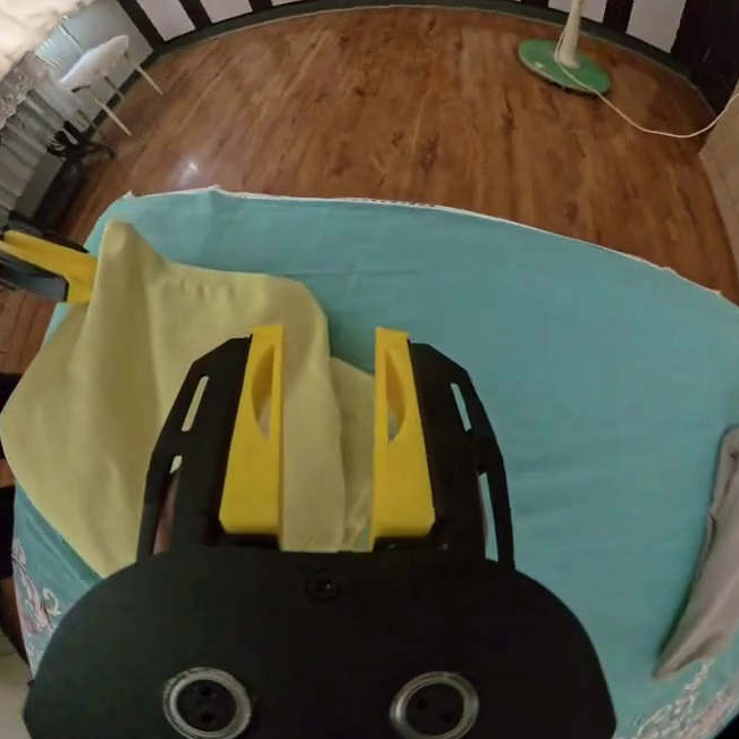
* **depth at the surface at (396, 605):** 5 cm
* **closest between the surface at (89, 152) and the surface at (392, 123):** The surface at (392, 123)
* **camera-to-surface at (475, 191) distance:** 81 cm
